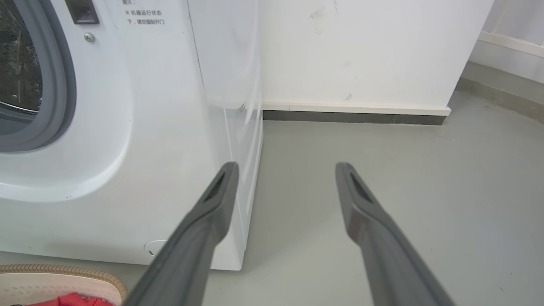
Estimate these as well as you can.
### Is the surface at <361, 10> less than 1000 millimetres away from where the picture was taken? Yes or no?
yes

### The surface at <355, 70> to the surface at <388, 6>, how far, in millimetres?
Approximately 199 millimetres.

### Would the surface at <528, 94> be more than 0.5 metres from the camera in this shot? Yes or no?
yes

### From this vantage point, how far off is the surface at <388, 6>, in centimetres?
Maybe 68.1 centimetres.

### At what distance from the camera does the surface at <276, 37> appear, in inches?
Maybe 30.1 inches.

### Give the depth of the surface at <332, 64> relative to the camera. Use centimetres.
The depth is 79.9 centimetres.

